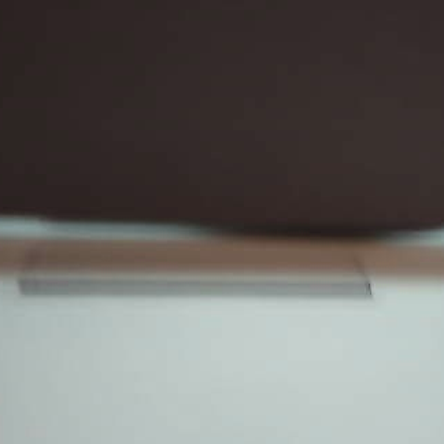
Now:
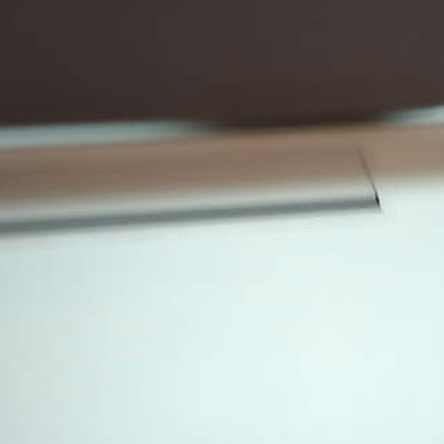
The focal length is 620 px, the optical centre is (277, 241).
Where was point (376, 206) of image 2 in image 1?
[368, 292]
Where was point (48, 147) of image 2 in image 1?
[86, 240]
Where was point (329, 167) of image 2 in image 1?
[328, 267]
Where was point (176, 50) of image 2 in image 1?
[205, 161]
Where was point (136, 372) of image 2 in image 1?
[151, 388]
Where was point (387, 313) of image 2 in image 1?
[378, 363]
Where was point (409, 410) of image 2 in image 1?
[398, 430]
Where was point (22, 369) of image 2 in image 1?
[49, 380]
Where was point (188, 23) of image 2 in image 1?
[218, 140]
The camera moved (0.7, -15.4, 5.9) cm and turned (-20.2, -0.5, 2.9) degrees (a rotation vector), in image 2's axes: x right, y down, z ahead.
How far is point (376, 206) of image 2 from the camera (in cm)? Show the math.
Match in image 1: (368, 292)
Lens distortion: small
With the camera's turn undone = (368, 292) rotated by (20.2, 0.5, -2.9) degrees = (374, 64)
Shift in y = 64 − 206 = -142 px
Pixels from centre = 64 − 241 = -177 px
Depth = (focal length × move down − pixels from centre × move ahead) / shift = (620 × (-15.4) − (-177) × 5.9) / (-142) = (-9548 − (-1044.3)) / (-142) = -8503.7 / (-142) = 59.9 cm
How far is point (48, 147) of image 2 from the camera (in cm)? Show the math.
Match in image 1: (86, 240)
Lens distortion: small
With the camera's turn undone = (86, 240) rotated by (20.2, 0.5, -2.9) degrees = (75, 23)
Shift in y = 23 − 147 = -124 px
Pixels from centre = 23 − 241 = -218 px
Depth = (focal length × move down − pixels from centre × move ahead) / shift = (620 × (-15.4) − (-218) × 5.9) / (-124) = (-9548 − (-1286.2)) / (-124) = -8261.8 / (-124) = 66.6 cm
